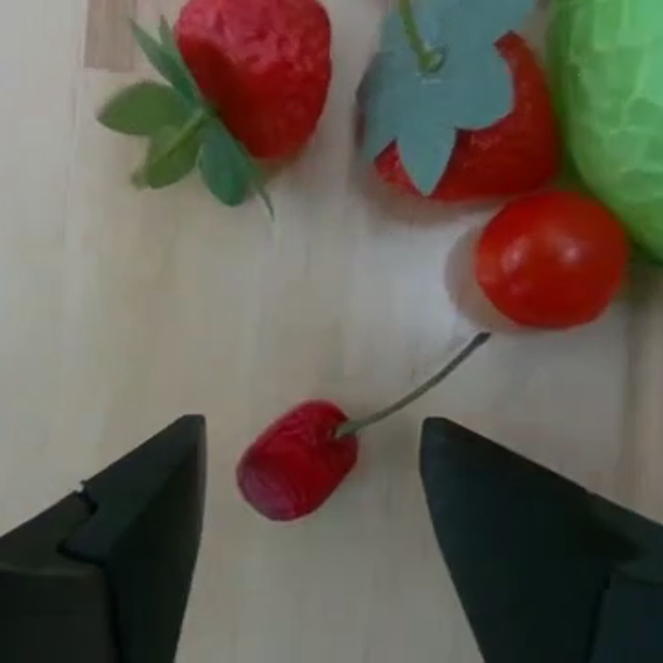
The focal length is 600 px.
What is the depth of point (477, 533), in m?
0.084
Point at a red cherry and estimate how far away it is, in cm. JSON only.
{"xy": [297, 457], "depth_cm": 11.1}
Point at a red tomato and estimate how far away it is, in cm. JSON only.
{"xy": [551, 260], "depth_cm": 10.3}
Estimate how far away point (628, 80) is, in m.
0.089
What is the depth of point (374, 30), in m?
0.126
